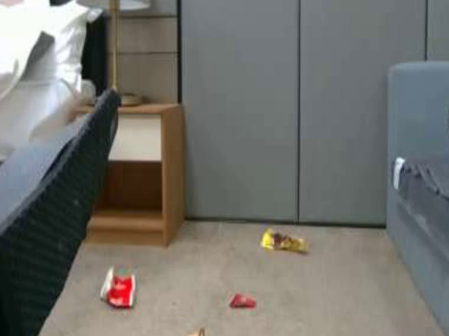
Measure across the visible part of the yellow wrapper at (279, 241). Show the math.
Real span ≈ 18.2 cm
Endpoints: (262, 237), (307, 248)
Apparent span = sqrt((307 - 262)^2 + (248 - 237)^2) = 46 px
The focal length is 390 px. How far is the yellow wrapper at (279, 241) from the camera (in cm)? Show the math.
Depth = focal length * real span / apparent span = 390 * 18.2 / 46 = 154.3 cm
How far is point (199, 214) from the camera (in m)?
1.77
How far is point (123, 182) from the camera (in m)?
1.71
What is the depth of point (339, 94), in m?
1.65
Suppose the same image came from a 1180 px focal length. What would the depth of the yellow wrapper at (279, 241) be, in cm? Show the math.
Depth = focal length * real span / apparent span = 1180 * 18.2 / 46 = 466.9 cm
